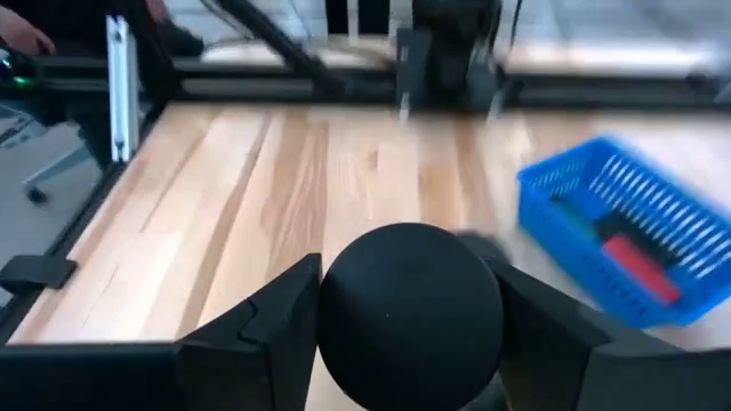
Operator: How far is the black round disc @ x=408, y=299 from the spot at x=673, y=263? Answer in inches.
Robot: My estimate is 13.2in.
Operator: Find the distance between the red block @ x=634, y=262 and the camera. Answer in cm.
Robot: Its depth is about 30.1cm.
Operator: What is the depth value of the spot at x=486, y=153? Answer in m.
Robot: Estimated at 0.419m.
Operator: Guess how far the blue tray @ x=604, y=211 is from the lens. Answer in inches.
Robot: Depth: 13.9in.
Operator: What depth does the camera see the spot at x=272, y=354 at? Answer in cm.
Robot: Depth: 6.4cm.
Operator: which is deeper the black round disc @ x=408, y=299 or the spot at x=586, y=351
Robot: The black round disc @ x=408, y=299 is further.
